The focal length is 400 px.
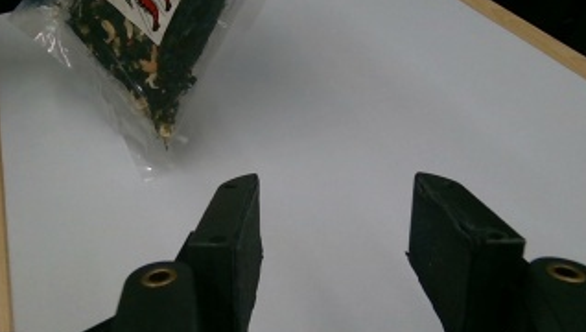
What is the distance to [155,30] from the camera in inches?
10.51

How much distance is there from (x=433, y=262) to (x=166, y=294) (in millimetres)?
56

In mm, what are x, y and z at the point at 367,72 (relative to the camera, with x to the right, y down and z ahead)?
(72, -89, 385)

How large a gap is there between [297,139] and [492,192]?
15.2 cm

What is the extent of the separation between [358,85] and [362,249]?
174 millimetres

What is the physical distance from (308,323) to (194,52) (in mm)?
184

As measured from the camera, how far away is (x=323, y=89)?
1.198 feet

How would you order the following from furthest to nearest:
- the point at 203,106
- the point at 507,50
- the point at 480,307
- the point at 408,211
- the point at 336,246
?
the point at 507,50 > the point at 203,106 > the point at 408,211 > the point at 336,246 > the point at 480,307

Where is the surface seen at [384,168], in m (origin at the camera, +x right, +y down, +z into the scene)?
(0.069, 0.002, 0.302)

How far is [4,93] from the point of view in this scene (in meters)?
0.35

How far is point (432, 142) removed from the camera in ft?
1.06

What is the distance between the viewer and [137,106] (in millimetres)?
295

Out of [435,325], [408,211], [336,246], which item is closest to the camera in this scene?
[435,325]

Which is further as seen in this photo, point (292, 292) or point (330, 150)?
point (330, 150)

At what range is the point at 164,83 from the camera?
27.4cm

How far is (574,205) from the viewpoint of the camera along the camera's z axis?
11.14 inches

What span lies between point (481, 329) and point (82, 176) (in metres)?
0.29

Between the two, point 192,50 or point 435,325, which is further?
point 192,50

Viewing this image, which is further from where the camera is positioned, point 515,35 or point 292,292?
point 515,35

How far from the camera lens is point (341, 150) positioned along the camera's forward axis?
0.31 metres

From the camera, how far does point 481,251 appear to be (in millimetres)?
69

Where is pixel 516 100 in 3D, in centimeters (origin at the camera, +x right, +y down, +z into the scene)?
(20.5, -6.0, 36.3)
